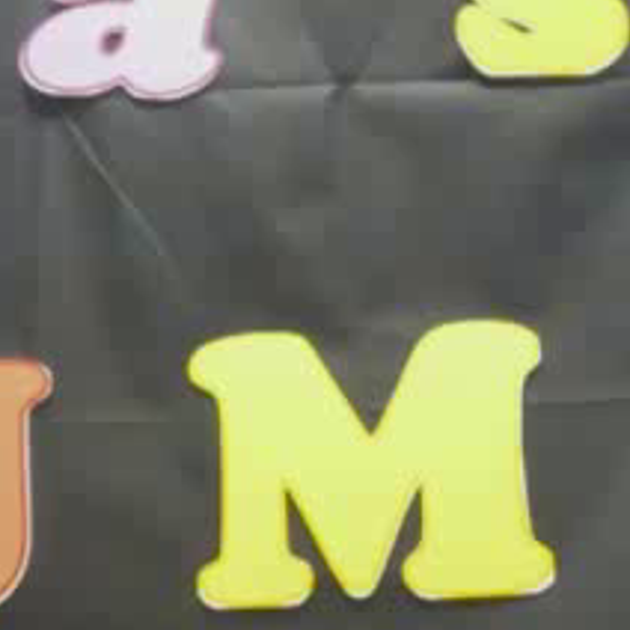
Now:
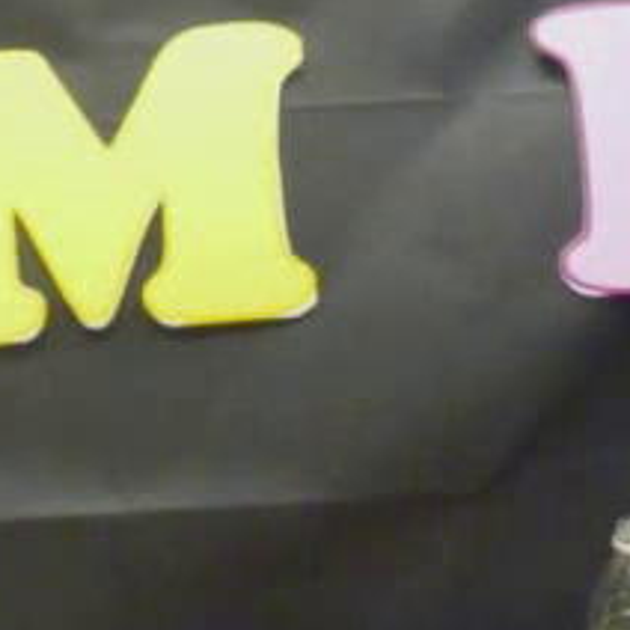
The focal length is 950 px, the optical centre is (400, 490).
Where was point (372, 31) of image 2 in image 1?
[599, 330]
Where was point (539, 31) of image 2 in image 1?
out of view
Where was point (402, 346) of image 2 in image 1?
[627, 616]
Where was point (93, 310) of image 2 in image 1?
[356, 582]
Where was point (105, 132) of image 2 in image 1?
[368, 420]
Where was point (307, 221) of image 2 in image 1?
[547, 509]
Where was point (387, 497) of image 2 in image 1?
out of view
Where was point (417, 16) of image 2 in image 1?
out of view
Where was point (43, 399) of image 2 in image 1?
out of view
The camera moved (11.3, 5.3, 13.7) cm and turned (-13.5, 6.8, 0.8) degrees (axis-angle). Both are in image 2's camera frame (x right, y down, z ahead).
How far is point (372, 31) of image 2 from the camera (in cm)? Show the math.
Match in image 1: (599, 330)
Lens distortion: too large to triangulate
Estimated depth ~ 72.9 cm
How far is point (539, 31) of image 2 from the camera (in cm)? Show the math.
Match in image 1: out of view, so can't triangulate
Estimated depth ~ 73.1 cm
